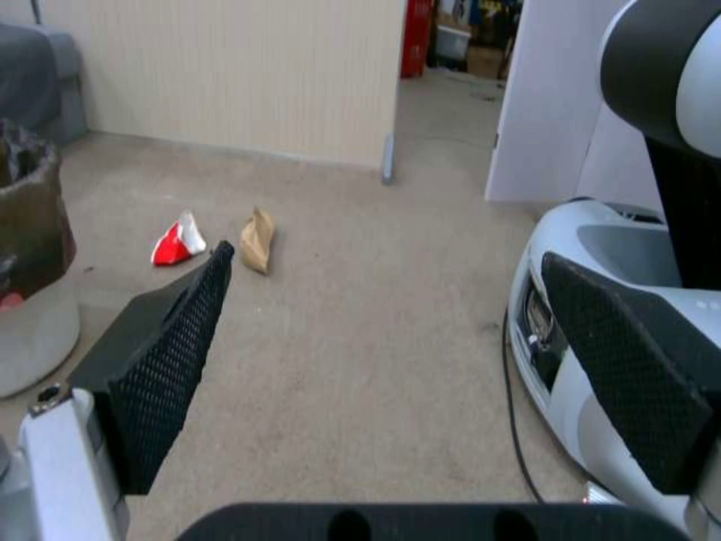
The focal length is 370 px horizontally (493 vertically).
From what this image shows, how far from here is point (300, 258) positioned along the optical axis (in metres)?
0.986

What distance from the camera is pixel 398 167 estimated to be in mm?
1586

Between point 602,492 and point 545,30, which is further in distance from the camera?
point 545,30

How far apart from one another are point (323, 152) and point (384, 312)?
0.826 metres

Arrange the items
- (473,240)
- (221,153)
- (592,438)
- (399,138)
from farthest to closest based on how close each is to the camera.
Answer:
(399,138) → (221,153) → (473,240) → (592,438)

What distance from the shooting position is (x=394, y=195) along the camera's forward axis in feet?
4.460

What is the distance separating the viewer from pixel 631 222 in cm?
69.0

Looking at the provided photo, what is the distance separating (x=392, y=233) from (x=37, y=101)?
1.174 meters

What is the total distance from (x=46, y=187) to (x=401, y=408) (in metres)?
0.627

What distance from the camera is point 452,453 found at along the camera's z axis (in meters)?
0.602

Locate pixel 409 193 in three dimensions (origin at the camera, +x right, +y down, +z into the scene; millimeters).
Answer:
(176, -223, 1387)

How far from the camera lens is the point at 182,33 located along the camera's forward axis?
134.9 cm

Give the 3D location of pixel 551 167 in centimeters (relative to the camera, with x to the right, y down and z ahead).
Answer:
(72.9, -30.5, 141.4)

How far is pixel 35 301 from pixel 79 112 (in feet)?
3.672

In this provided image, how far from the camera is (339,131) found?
1.492 metres

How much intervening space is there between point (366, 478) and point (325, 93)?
1.174m

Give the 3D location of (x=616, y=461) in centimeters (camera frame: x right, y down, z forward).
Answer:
(37.1, 20.8, 53.5)

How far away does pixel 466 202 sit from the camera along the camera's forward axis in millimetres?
1386

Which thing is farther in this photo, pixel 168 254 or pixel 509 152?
pixel 509 152

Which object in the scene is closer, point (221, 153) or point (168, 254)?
point (168, 254)

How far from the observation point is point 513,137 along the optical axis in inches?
52.63

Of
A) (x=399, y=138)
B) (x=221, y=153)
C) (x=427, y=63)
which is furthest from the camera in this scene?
(x=427, y=63)

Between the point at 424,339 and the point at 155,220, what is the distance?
793 millimetres
